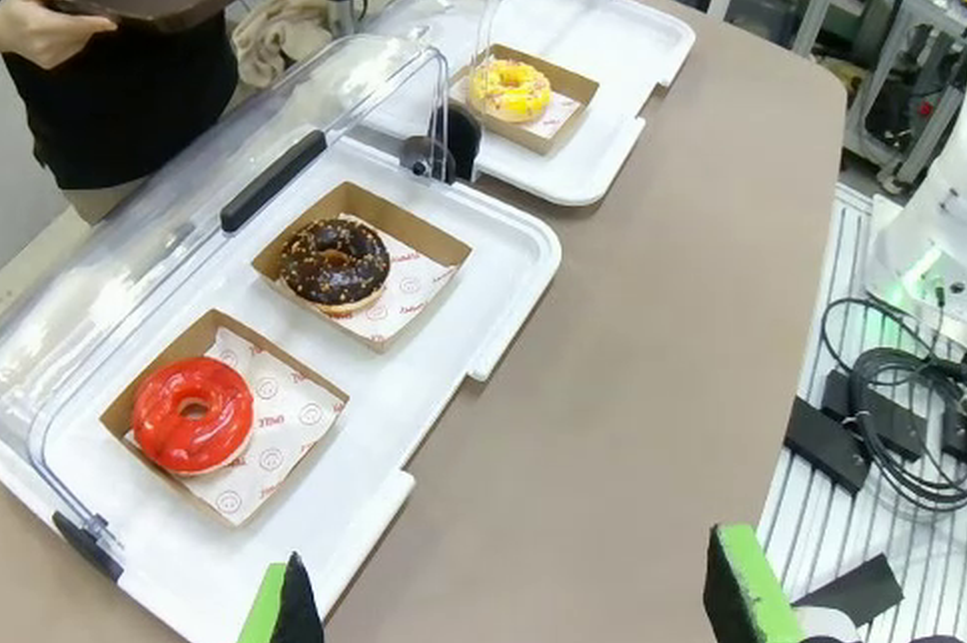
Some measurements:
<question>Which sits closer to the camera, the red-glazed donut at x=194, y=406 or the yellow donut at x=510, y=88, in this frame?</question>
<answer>The red-glazed donut.</answer>
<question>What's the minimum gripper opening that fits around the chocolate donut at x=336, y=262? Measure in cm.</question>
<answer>~9 cm.</answer>
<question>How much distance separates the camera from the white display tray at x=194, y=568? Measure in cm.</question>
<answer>~46 cm.</answer>
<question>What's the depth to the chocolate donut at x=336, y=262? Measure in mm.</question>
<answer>~597 mm.</answer>
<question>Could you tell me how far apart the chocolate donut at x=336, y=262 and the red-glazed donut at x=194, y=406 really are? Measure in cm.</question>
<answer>~17 cm.</answer>
